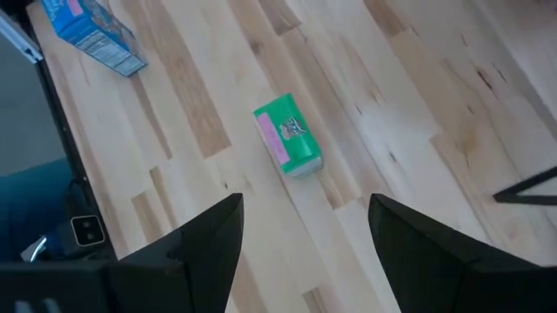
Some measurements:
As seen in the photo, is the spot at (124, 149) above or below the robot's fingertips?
above
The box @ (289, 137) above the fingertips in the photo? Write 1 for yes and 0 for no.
1
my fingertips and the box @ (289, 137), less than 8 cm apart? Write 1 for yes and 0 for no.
0
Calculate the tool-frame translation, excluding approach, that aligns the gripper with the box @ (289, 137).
left 0.2 cm, then down 2.1 cm
